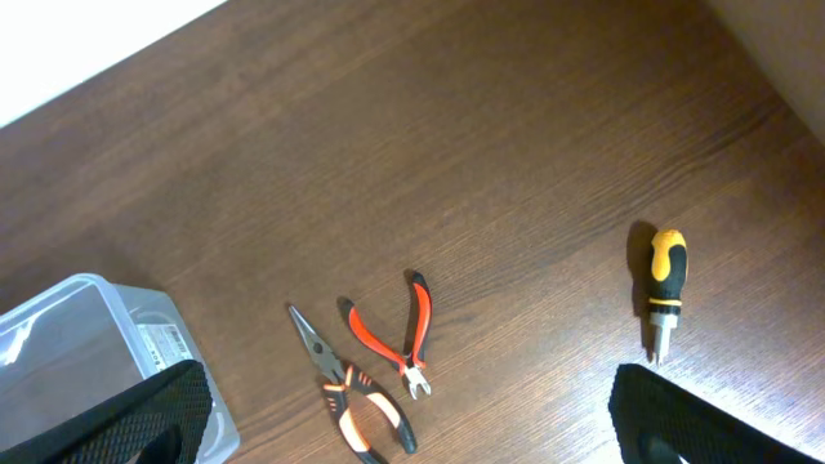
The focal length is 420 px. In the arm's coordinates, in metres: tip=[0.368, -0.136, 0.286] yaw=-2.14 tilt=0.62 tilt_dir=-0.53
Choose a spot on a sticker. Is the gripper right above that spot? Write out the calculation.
Sticker: pixel (161, 337)
Going straight down, the gripper lands at: (420, 328)
Offset right in the image ≈ -0.208 m
Offset up in the image ≈ -0.006 m
Image right, in the arm's axes = (cos(yaw), sin(yaw)) = (cos(-2.14), sin(-2.14)) = (-0.539, -0.842)
Image up, in the arm's axes = (-sin(yaw), cos(yaw)) = (0.842, -0.539)
Move = offset right × image right + offset up × image up = -0.208 × (-0.539, -0.842) + (-0.006) × (0.842, -0.539) = (0.107, 0.178) m
New position = tip + move = (0.368, -0.136) + (0.107, 0.178) = (0.475, 0.042) m
Length of the move = √(0.107² + 0.178²) = 0.208 m
Lined up (within 0.02 m)? 0.208 ≥ 0.02, so no
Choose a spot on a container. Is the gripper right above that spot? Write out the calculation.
Container: pixel (96, 334)
Going straight down, the gripper lands at: (420, 328)
Offset right in the image ≈ -0.308 m
Offset up in the image ≈ -0.008 m
Image right, in the arm's axes = (cos(yaw), sin(yaw)) = (cos(-2.14), sin(-2.14)) = (-0.539, -0.842)
Image up, in the arm's axes = (-sin(yaw), cos(yaw)) = (0.842, -0.539)
Move = offset right × image right + offset up × image up = -0.308 × (-0.539, -0.842) + (-0.008) × (0.842, -0.539) = (0.159, 0.264) m
New position = tip + move = (0.368, -0.136) + (0.159, 0.264) = (0.527, 0.128) m
Length of the move = √(0.159² + 0.264²) = 0.308 m
Lined up (within 0.02 m)? 0.308 ≥ 0.02, so no
